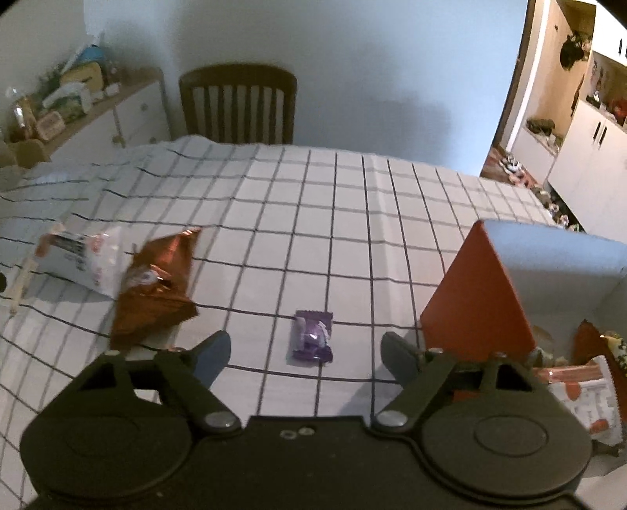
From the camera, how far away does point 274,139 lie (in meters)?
0.921

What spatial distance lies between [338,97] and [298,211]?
780 millimetres

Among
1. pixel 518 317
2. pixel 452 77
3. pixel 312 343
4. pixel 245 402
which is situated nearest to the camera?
pixel 518 317

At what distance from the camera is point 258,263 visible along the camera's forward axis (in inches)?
10.30

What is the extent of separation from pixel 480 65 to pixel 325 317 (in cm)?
105.1

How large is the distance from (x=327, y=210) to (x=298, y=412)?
211mm

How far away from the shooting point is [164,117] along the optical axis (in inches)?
35.71

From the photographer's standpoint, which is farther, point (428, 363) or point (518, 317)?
point (518, 317)

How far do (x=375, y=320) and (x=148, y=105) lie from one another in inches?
39.93

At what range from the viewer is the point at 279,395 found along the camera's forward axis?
185 mm

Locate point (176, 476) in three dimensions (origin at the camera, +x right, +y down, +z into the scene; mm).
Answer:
(-23, 36, 37)

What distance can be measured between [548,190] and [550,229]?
242.4 cm

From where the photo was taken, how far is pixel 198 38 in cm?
71.5

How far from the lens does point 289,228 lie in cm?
29.3

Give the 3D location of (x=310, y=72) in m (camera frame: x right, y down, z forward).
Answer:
(0.008, -0.649, 0.818)

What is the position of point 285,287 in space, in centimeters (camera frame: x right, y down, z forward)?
(-1.9, 1.7, 24.6)

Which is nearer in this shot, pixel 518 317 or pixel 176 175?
pixel 518 317

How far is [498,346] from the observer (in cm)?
12.2

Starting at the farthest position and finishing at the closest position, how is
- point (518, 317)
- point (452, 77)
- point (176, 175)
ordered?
point (452, 77) > point (176, 175) > point (518, 317)

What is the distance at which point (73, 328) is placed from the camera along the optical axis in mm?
201

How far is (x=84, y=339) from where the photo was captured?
195mm

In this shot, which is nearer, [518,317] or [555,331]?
[518,317]

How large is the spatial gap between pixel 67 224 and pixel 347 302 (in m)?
0.359
